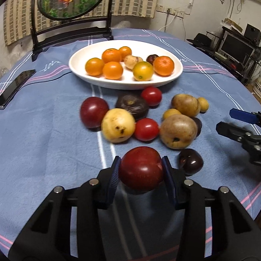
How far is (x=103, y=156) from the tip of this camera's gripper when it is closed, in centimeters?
4.3

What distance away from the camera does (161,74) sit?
0.232m

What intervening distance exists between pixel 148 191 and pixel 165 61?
0.759 ft

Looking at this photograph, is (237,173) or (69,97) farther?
(69,97)

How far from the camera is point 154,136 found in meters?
0.141

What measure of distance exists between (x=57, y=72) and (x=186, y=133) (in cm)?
29.2

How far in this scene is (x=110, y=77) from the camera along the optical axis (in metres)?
0.201

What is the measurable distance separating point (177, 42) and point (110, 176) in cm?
62.8

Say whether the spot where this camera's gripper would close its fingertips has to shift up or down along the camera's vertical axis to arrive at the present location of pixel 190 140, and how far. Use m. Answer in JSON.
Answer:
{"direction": "up", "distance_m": 0.020}

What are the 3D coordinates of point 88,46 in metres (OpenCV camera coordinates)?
(-0.120, -0.226, 0.265)

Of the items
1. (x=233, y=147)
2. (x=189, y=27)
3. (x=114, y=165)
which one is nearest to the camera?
(x=114, y=165)

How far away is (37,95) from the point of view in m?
0.190

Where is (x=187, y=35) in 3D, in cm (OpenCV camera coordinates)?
(63.2, -110.8, 99.9)

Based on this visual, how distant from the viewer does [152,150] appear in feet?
0.345

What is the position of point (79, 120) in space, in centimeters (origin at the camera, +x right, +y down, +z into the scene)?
(-7.1, -1.4, 16.2)

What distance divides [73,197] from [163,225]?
8.7 cm

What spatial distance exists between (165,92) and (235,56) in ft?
4.908

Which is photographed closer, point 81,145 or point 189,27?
point 81,145

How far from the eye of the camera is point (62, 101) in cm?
18.1

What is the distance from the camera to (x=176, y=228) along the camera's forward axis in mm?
87

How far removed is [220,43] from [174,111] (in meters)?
1.690

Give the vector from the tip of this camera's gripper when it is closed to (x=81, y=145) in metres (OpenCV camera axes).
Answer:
(-0.070, -0.013, 0.010)

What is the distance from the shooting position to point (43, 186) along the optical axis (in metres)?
0.104

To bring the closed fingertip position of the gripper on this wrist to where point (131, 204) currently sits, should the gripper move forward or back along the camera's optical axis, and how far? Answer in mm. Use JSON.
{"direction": "back", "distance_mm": 26}

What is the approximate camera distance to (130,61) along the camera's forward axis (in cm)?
21.8

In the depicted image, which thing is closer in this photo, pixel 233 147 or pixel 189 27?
pixel 233 147

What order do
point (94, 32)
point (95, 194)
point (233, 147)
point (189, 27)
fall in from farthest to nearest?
point (189, 27) → point (94, 32) → point (233, 147) → point (95, 194)
